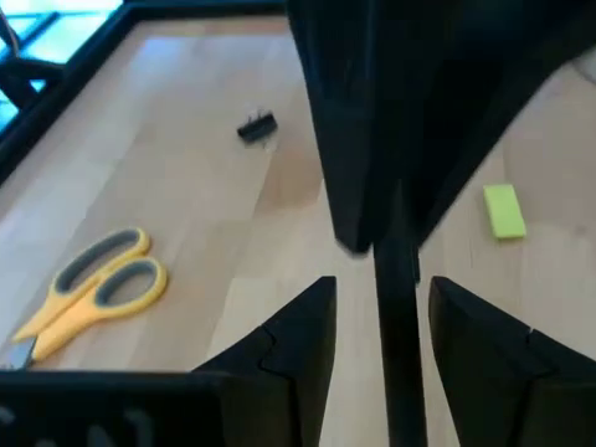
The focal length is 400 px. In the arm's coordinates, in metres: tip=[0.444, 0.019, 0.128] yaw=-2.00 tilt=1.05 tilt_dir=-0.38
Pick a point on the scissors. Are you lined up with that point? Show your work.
Scissors: at (77, 306)
Where the gripper would land if lowered straight down: (384, 297)
Error right in the image ≈ -0.200 m
Error up in the image ≈ 0.074 m (measured in the arm's xy plane; from this camera angle, the point appears below the landing spot)
Image right, in the arm's axes = (cos(yaw), sin(yaw)) = (cos(-2.00), sin(-2.00)) = (-0.416, -0.909)
Image up, in the arm's axes = (-sin(yaw), cos(yaw)) = (0.909, -0.416)
Move = error right × image right + error up × image up = -0.200 × (-0.416, -0.909) + 0.074 × (0.909, -0.416) = (0.150, 0.151) m
Goal = tip + move = (0.444, 0.019) + (0.150, 0.151) = (0.594, 0.170) m
Distance to move = √(0.150² + 0.151²) = 0.213 m
Lined up (within 0.02 m)? 0.213 ≥ 0.02, so no
